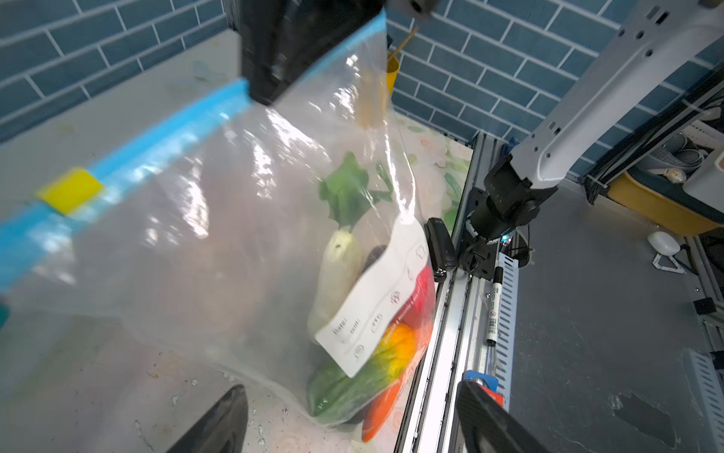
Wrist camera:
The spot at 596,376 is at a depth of 40.3cm.
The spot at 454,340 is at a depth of 38.7cm.
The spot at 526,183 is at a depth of 35.3cm.
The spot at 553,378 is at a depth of 38.8cm.
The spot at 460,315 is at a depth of 40.9cm.
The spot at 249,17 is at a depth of 9.2cm.
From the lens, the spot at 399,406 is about 33.0cm away.
